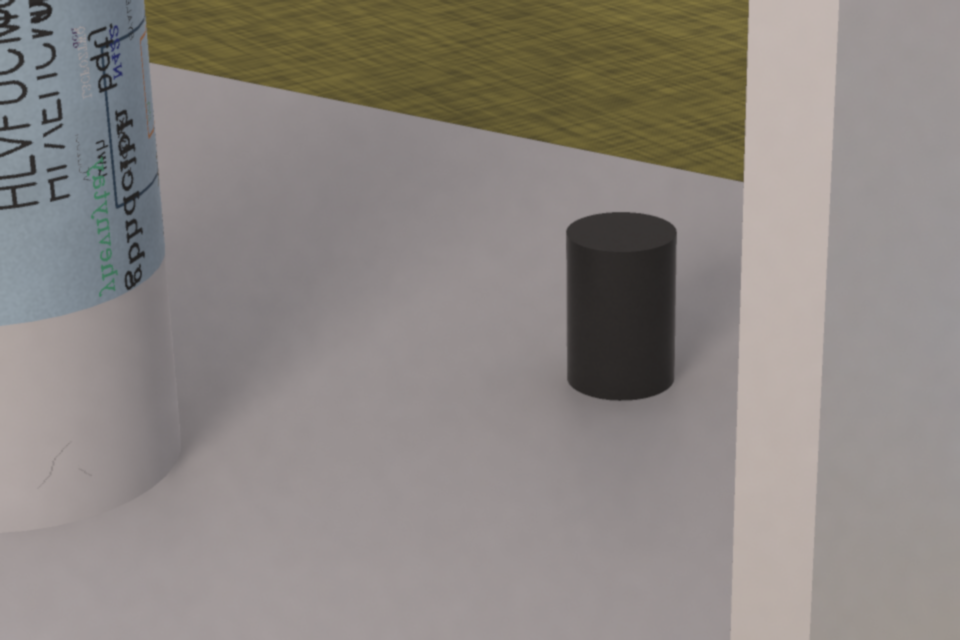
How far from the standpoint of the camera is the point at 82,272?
37.1 cm

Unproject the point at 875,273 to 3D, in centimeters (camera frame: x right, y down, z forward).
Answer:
(3.6, -0.4, 19.4)

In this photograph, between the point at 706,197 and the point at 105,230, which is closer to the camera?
the point at 105,230

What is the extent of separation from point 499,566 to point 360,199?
0.609 feet

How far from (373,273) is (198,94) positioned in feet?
0.492

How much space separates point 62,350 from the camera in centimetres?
37.4

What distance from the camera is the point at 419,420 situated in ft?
1.383

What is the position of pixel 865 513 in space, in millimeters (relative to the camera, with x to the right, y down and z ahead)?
(37, 18, 205)

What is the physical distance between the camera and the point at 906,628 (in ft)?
0.726

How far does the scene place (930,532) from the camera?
22.1 centimetres

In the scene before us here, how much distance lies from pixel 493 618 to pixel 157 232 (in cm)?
9.6

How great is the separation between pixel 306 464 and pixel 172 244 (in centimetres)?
12.2

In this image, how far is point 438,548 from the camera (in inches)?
14.76

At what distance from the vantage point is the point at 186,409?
428mm

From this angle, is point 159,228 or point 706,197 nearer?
point 159,228

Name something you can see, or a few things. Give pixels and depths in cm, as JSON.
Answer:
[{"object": "cylinder", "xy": [621, 305], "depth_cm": 41.9}]

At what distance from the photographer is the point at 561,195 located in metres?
0.536

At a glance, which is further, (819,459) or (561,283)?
(561,283)
